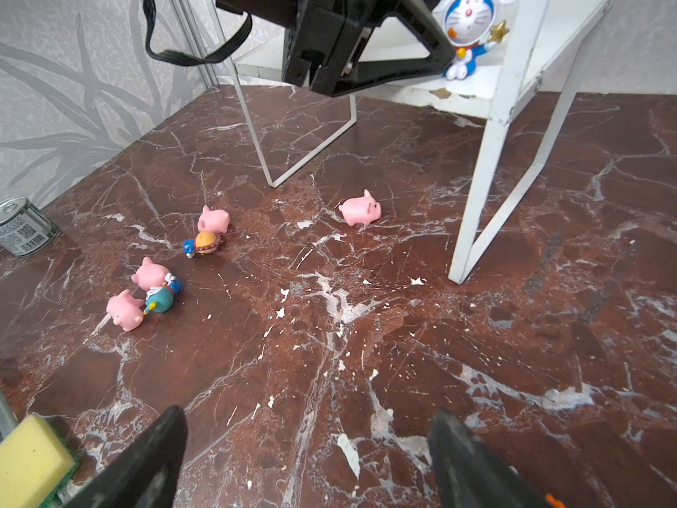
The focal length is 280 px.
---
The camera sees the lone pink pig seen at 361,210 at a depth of 34.5 cm.
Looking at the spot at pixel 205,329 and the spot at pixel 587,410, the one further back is the spot at pixel 205,329.
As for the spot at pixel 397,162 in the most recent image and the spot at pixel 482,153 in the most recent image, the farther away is the spot at pixel 397,162 in the most recent image.
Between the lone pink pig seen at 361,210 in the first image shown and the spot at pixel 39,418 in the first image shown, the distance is 37.7 cm.
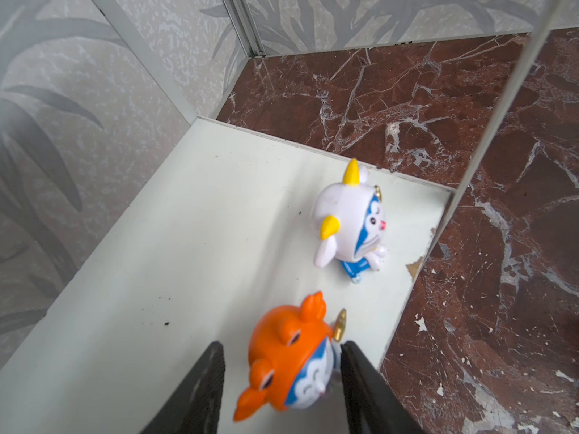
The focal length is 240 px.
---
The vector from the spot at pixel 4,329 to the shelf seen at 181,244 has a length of 32.7 cm.
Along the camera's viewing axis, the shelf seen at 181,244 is 15.6 cm out.
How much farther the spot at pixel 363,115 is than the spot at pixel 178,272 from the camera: 22.5 cm.
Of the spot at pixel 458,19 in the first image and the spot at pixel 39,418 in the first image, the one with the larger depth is the spot at pixel 39,418 in the first image.
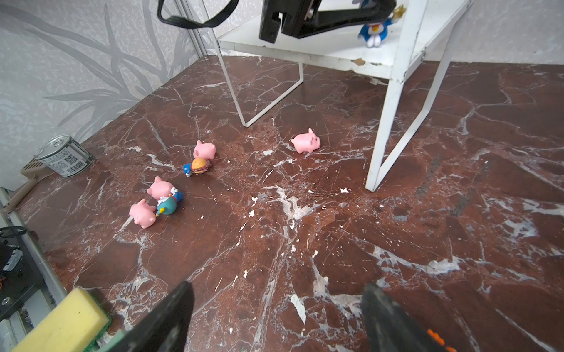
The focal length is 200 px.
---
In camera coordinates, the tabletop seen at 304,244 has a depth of 26.0 cm.
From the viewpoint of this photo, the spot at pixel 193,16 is 74.9 cm away.
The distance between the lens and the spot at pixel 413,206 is 26.0 cm.
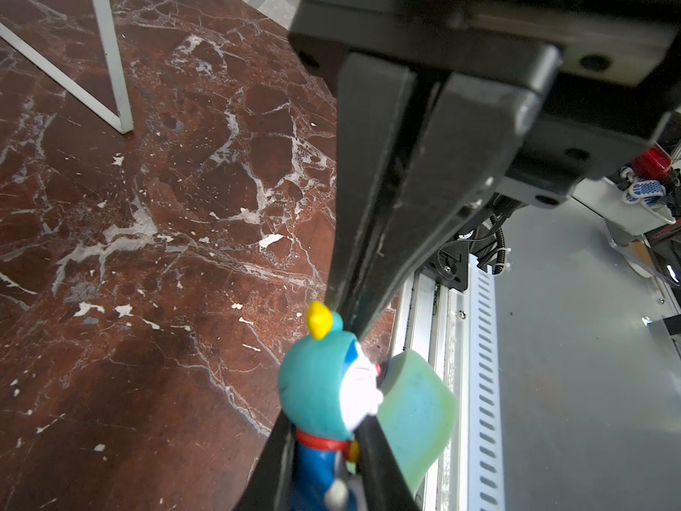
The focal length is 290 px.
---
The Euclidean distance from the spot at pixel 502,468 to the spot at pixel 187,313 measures 31.2 cm.
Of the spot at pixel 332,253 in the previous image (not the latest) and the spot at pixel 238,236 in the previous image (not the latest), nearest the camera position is the spot at pixel 332,253 in the previous image (not the latest).
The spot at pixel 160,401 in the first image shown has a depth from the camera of 25.2 cm.
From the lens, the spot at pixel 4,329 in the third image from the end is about 28.8 cm away.
